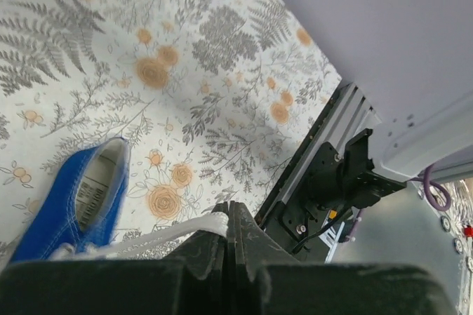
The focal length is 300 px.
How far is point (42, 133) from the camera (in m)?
0.306
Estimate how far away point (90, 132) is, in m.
0.332
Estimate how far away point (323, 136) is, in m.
0.562
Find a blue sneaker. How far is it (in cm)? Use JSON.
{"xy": [72, 224], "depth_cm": 24.3}
